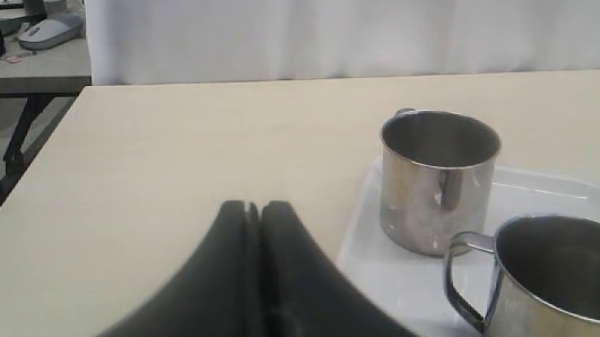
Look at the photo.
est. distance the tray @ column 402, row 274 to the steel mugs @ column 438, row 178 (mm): 76
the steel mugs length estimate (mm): 111
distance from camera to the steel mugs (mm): 390
